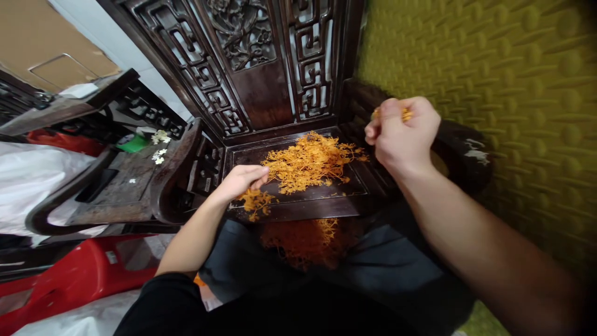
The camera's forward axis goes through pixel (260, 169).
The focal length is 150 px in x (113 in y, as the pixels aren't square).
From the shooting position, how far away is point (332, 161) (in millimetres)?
495

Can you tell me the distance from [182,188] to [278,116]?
51.4cm

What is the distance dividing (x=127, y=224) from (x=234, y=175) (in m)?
0.696

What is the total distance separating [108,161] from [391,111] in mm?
931

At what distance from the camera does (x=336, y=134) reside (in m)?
0.632

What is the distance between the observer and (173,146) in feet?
1.854

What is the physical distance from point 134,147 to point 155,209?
0.488 m

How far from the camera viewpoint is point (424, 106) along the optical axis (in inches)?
7.49

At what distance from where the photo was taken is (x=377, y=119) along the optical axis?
0.718 feet

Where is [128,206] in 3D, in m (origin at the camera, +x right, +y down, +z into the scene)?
(-0.396, 0.149, 0.437)

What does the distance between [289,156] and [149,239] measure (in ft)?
3.839

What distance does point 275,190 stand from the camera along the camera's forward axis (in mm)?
533

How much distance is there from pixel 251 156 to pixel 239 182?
423 mm

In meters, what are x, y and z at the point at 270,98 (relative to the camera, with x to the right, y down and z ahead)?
(0.033, -0.331, 0.524)

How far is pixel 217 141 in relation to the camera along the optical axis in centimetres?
70.7

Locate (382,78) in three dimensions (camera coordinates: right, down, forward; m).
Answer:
(0.339, -0.328, 0.408)

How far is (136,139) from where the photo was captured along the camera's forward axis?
621 mm

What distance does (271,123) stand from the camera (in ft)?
2.020
